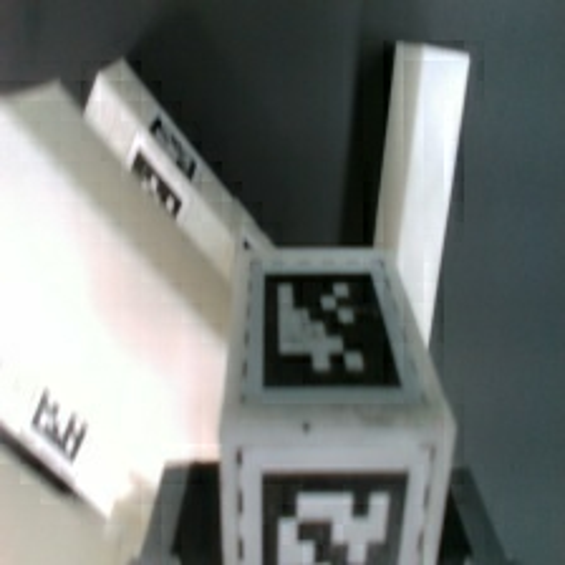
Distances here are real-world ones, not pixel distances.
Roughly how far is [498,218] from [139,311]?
0.617ft

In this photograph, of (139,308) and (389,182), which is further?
(389,182)

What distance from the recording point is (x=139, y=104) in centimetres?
16.2

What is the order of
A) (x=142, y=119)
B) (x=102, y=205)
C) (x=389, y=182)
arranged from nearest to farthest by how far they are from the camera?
(x=102, y=205)
(x=142, y=119)
(x=389, y=182)

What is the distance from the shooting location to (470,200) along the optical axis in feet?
0.68

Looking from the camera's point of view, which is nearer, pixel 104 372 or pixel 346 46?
pixel 104 372

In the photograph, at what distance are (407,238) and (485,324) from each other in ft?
0.26

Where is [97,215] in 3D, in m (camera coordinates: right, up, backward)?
(-0.043, 0.008, -0.092)

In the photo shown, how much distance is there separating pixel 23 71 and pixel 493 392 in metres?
0.26

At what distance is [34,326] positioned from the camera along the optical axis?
9.4 centimetres

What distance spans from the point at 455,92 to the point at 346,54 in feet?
0.16

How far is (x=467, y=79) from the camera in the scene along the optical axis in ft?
0.64

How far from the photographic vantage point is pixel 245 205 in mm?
194

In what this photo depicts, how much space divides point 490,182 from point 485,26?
0.145ft

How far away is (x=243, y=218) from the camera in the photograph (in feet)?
0.60

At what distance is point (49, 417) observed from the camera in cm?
16.9

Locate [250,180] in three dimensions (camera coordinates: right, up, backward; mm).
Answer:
(-17, 27, -192)

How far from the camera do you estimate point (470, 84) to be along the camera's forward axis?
0.20m

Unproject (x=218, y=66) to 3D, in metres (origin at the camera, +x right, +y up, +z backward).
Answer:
(-0.031, 0.054, -0.181)

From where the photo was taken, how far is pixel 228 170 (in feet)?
0.62

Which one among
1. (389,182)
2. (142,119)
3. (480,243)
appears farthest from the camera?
(480,243)

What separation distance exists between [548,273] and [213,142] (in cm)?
18.6

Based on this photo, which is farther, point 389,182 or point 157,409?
point 389,182
